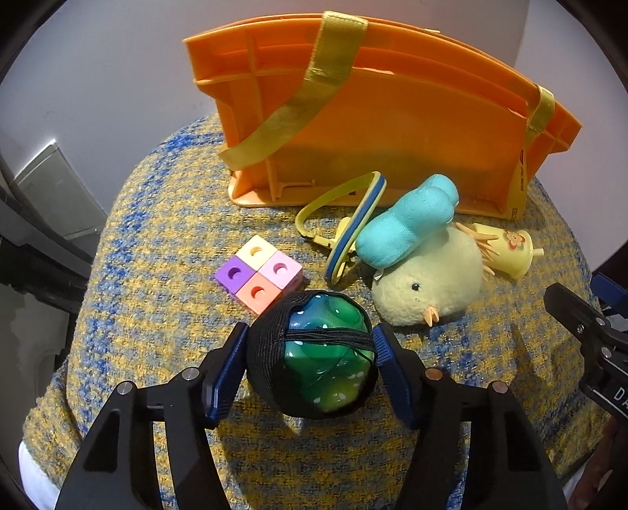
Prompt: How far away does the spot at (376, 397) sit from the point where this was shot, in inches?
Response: In camera coordinates, the spot at (376, 397) has a depth of 4.7 in.

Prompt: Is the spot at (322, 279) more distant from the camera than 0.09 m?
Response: Yes.

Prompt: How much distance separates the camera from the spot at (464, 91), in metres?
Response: The distance between the lens and the spot at (464, 91) is 0.089 m.

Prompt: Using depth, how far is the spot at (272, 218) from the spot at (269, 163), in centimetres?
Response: The spot at (272, 218) and the spot at (269, 163) are 4.4 cm apart.

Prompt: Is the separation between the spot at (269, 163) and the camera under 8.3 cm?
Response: No.

